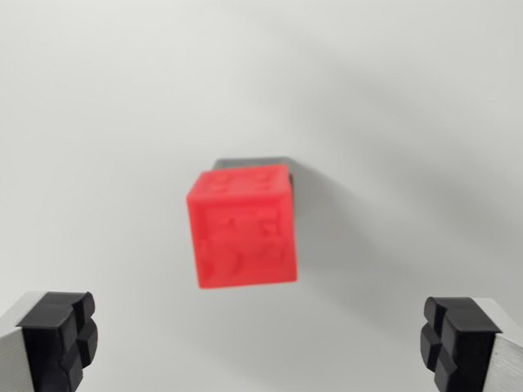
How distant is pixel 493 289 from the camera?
0.339m

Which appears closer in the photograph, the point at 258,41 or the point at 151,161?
the point at 258,41

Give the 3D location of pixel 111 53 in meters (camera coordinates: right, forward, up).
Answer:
(-0.109, 0.290, 0.100)

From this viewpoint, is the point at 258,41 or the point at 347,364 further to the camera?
the point at 347,364

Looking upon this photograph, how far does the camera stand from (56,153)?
1.019 feet

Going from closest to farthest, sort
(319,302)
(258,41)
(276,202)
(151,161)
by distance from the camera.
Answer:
(276,202) < (258,41) < (151,161) < (319,302)

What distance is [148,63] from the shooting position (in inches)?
11.50

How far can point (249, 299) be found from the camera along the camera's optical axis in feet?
1.130

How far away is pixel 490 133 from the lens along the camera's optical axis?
304 millimetres

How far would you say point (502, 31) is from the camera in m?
0.284

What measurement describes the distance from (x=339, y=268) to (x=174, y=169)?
0.153m

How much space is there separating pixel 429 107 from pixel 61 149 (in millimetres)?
272

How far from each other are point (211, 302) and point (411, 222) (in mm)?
174

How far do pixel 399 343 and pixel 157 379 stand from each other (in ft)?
0.697

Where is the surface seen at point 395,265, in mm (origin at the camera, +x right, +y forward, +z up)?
(103, 334, -55)

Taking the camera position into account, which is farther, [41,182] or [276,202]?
[41,182]

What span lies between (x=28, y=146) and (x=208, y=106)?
0.451ft

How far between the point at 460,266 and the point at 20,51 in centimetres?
36.5

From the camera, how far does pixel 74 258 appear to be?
0.335 meters

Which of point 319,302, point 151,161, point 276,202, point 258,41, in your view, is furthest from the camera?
point 319,302

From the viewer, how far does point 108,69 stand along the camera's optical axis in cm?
29.3

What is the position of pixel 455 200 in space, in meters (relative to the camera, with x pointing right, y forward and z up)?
(0.144, 0.318, -0.002)

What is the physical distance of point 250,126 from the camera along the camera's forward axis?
0.304 m
